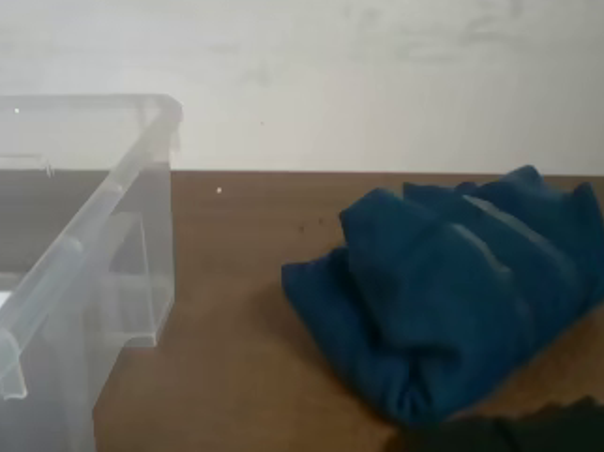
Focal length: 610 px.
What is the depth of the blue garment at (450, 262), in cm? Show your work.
Real size: about 11.4 cm
Endpoints: (395, 195), (528, 358)
Apparent size = sqrt((528 - 395)^2 + (358 - 195)^2) = 210 px
Depth = focal length * real size / apparent size = 610 * 11.4 / 210 = 33.1 cm
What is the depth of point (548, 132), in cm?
58.0
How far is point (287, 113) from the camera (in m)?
0.60
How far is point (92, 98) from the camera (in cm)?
39.3
